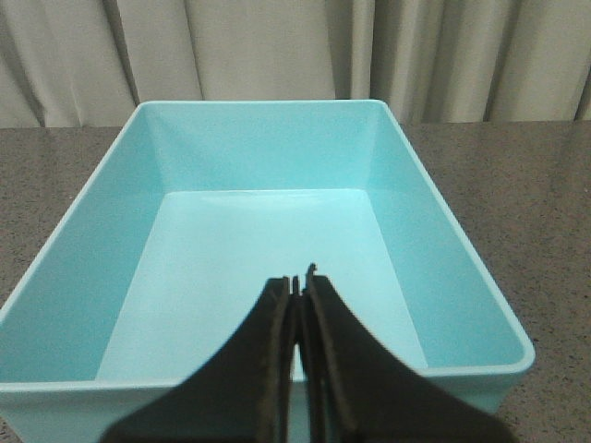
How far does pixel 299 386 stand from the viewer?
0.203 m

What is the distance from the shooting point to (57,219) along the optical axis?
0.451 m

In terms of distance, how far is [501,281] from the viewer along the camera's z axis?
37.8 centimetres

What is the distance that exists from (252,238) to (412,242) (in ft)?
0.503

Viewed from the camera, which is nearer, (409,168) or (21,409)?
(21,409)

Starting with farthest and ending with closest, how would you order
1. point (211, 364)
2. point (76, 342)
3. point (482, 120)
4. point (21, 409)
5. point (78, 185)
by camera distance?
point (482, 120) > point (78, 185) > point (76, 342) > point (21, 409) > point (211, 364)

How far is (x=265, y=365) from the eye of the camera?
0.245ft

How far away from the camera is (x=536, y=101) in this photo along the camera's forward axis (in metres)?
0.664

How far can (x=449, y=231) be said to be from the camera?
0.272 meters

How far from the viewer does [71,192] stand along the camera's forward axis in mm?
494

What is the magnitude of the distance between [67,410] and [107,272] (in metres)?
0.151

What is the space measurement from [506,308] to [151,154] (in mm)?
347

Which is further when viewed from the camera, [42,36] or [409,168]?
[42,36]

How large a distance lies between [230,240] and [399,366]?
13.96 inches

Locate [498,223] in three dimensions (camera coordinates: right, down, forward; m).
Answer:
(0.199, 0.022, 0.448)

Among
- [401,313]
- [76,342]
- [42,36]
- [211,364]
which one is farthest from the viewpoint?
[42,36]

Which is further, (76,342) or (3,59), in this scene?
(3,59)

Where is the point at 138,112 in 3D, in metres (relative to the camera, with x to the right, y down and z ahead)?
(-0.146, -0.082, 0.422)

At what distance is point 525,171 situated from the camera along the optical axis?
538 mm

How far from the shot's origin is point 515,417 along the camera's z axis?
0.911ft

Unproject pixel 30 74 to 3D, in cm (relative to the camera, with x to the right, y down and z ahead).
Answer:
(-34.9, -16.7, 60.0)

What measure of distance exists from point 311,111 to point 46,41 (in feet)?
1.216

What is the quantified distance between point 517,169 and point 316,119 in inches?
10.32
